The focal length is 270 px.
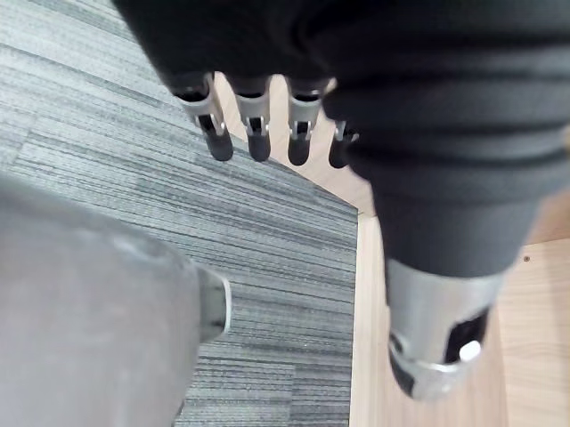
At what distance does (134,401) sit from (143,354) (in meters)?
0.012

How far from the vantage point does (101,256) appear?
0.075 meters

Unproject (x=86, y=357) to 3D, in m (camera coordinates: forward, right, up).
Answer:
(0.066, -0.050, -0.033)

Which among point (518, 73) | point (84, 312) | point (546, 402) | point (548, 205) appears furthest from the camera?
point (546, 402)

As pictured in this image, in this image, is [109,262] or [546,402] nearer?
[109,262]

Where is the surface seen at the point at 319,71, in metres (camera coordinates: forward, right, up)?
(0.066, 0.006, 0.036)

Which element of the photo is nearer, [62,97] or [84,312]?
[84,312]

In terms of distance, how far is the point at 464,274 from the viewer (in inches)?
1.94

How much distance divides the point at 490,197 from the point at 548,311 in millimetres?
688

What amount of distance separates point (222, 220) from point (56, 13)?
45.9 centimetres

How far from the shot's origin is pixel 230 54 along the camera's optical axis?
0.065 meters

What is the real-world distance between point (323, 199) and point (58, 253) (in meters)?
0.529

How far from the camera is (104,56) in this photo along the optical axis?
0.469m

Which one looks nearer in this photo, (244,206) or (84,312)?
(84,312)

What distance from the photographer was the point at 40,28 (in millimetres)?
438

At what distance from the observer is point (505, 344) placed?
0.568 m

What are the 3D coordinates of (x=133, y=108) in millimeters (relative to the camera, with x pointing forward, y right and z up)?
(462, -274, 193)

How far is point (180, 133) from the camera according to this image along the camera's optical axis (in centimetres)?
48.4

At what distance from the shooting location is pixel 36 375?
2.30 inches

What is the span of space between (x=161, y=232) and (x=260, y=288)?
18.7 centimetres

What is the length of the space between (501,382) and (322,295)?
1.386 ft

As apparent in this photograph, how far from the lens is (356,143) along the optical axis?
0.048 meters

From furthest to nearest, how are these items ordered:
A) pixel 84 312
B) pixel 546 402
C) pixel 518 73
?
pixel 546 402
pixel 84 312
pixel 518 73
